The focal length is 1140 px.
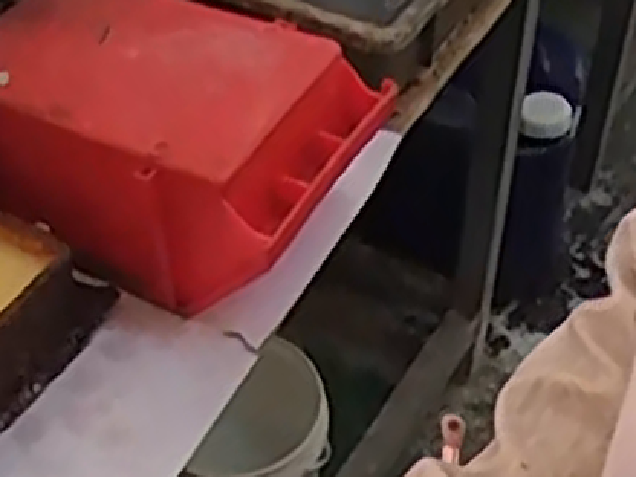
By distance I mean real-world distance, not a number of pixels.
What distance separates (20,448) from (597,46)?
49.54 inches

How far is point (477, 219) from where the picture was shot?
57.07 inches

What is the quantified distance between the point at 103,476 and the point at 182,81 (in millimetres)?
233

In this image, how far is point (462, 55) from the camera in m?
0.912

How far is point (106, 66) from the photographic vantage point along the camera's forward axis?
2.171 ft

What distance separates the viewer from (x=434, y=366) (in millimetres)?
1495

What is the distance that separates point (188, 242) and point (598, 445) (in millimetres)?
269

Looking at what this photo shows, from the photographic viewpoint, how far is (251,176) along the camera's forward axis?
612mm

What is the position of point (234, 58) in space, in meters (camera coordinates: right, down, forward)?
(-0.049, -0.106, 0.674)

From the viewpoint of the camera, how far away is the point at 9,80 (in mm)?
644

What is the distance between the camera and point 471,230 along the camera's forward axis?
1.459 metres

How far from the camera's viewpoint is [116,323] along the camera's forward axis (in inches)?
26.17

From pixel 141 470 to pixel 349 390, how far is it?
43.98 inches

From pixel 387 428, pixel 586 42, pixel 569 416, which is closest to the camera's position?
pixel 569 416

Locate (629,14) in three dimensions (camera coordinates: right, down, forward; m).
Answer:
(0.439, -0.317, 1.679)

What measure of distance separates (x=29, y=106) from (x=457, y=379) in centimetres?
105.8

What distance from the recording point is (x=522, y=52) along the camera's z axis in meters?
1.279

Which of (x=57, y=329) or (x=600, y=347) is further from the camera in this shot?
(x=57, y=329)

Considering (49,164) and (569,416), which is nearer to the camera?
(569,416)

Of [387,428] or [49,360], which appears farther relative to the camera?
[387,428]

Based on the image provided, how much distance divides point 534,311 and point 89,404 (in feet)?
3.998

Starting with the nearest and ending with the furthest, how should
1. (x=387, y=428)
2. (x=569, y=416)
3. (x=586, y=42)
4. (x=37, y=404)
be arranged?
1. (x=569, y=416)
2. (x=37, y=404)
3. (x=387, y=428)
4. (x=586, y=42)

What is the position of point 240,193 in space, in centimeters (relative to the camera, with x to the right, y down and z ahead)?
(-4.1, -2.4, 60.7)
